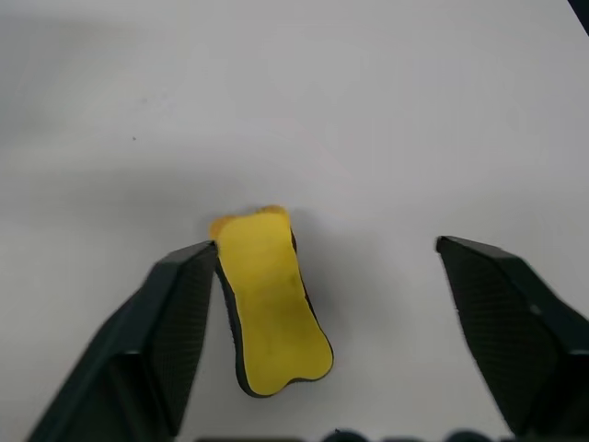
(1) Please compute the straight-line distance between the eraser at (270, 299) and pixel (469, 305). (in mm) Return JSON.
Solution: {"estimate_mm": 79}
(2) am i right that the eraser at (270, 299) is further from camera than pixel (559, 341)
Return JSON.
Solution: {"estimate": true}
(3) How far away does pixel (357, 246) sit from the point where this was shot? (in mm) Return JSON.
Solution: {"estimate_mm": 179}
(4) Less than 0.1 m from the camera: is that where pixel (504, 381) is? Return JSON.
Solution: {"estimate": true}
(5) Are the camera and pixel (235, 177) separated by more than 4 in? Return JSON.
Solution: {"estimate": true}
